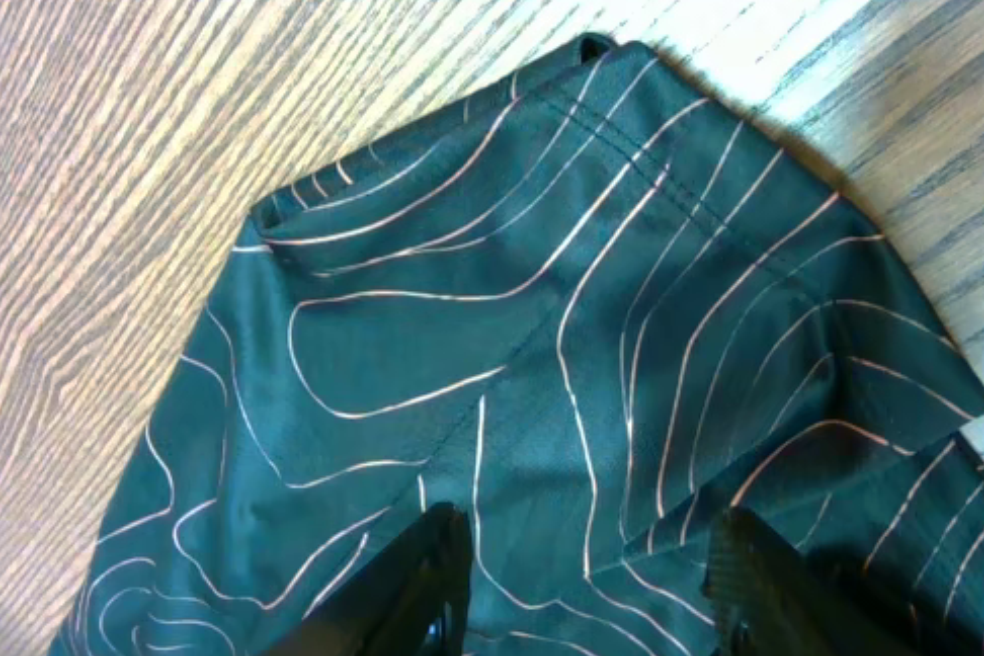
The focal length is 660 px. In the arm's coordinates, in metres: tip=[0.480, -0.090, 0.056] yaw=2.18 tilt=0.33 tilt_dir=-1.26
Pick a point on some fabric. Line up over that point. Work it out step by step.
Fabric: at (563, 322)
Where the gripper would land: (668, 377)
Error right in the picture ≈ -0.025 m
Error up in the picture ≈ 0.009 m
Picture right, in the arm's axes = (cos(yaw), sin(yaw)) = (cos(2.18), sin(2.18)) = (-0.572, 0.820)
Picture up, in the arm's axes = (-sin(yaw), cos(yaw)) = (-0.820, -0.572)
Move = error right × picture right + error up × picture up = -0.025 × (-0.572, 0.820) + 0.009 × (-0.820, -0.572) = (0.007, -0.026) m
Target = tip + move = (0.480, -0.090) + (0.007, -0.026) = (0.487, -0.116) m
Length of the move = √(0.007² + (-0.026)²) = 0.027 m
Already lined up (within 0.02 m)? 0.027 ≥ 0.02, so no
